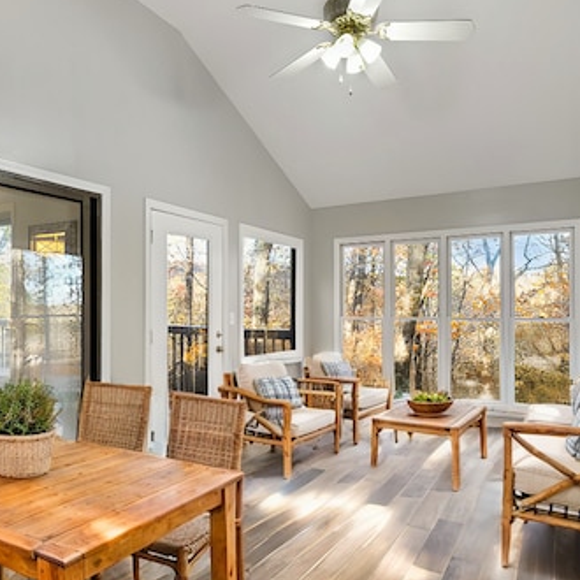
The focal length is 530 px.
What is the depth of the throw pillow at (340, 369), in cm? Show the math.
Endpoints: (321, 368), (353, 368)
Real size ≈ 34.2 cm
Size in pixels = 353 − 321 = 32 px
Depth = focal length × real size / size in pixels = 530 × 34.2 / 32 = 566.4 cm
